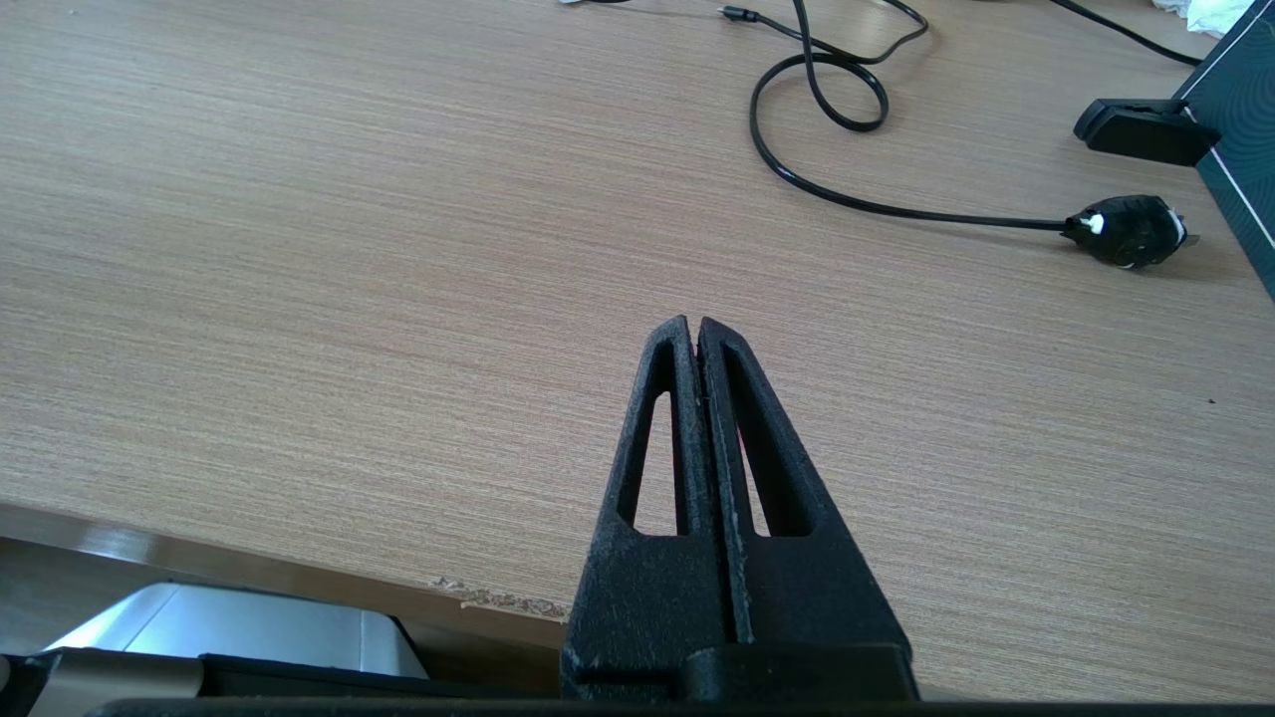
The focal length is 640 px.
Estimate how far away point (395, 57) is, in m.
0.344
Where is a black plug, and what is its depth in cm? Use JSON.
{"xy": [1127, 227], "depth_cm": 28.5}
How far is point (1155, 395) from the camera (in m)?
0.251
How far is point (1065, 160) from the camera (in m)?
0.347
